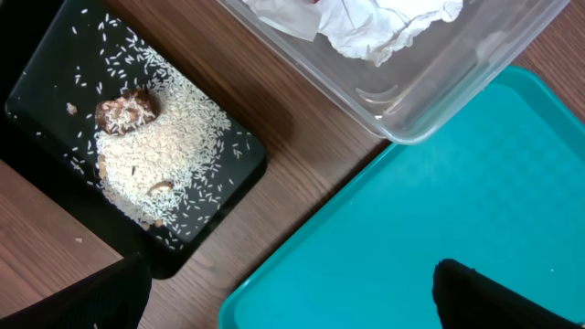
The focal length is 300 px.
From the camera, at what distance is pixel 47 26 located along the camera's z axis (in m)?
0.30

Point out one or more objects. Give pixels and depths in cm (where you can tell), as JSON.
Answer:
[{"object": "black tray", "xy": [210, 197], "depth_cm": 32.1}, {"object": "clear bin", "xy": [430, 100]}]

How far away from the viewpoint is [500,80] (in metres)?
0.27

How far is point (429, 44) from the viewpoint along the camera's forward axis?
0.27 metres

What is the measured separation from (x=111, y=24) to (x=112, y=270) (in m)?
0.30

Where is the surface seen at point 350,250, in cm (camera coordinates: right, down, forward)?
(6.2, 9.2, 32.2)

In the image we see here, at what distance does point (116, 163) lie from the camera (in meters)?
0.32

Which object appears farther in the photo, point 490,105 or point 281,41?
point 490,105

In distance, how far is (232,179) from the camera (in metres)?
0.32

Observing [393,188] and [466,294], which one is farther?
[393,188]

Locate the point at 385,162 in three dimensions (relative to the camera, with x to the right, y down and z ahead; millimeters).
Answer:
(92, -3, 298)

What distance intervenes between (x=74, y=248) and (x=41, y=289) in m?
0.08

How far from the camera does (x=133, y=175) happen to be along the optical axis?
320mm

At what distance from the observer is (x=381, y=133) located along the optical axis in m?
0.20

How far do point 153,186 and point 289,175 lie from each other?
0.15 m

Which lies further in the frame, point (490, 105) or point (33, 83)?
point (33, 83)

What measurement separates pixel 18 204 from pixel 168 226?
0.18 meters

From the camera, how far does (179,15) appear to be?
0.29m
